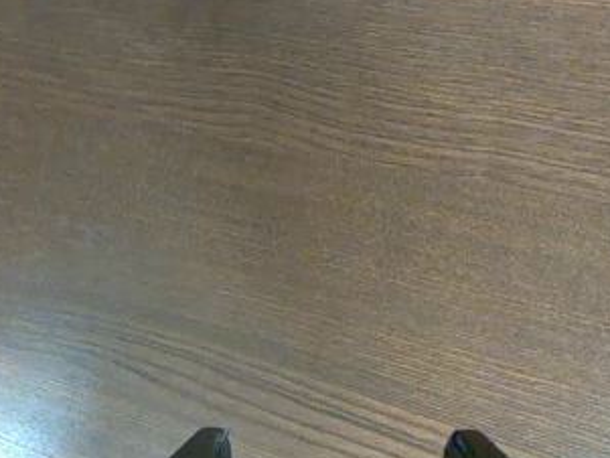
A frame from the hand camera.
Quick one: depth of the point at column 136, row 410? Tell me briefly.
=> It's 425 mm away.
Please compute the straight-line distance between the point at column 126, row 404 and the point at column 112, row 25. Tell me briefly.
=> I get 256 mm.
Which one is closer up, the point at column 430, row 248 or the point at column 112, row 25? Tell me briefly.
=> The point at column 430, row 248 is in front.
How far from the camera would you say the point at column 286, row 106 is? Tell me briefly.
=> It's roughly 408 mm from the lens.
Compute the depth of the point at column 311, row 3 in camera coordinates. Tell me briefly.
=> 408 mm from the camera.
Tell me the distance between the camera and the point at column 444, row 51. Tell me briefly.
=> Roughly 376 mm from the viewpoint.
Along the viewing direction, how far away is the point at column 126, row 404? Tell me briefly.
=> Depth: 428 mm.
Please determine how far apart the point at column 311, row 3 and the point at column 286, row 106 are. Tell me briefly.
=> Looks like 66 mm.
